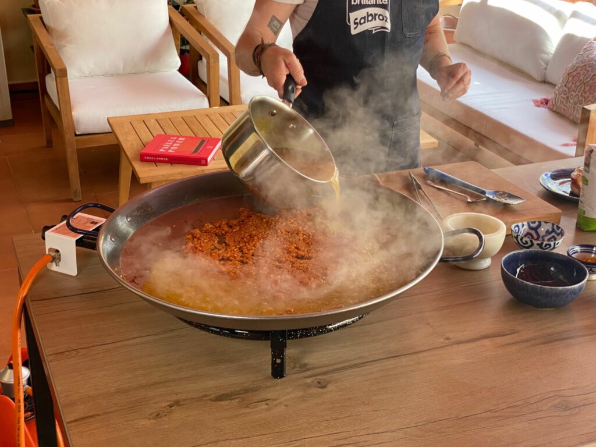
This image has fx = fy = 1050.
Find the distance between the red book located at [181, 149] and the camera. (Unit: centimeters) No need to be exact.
320 cm
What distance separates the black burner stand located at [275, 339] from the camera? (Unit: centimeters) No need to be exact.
168 cm
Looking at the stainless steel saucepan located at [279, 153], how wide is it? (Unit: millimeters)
211 mm
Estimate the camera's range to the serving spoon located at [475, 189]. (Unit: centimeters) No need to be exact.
219 cm
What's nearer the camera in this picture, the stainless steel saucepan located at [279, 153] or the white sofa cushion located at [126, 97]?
The stainless steel saucepan
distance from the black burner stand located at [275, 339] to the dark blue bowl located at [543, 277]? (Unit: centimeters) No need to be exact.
55 cm
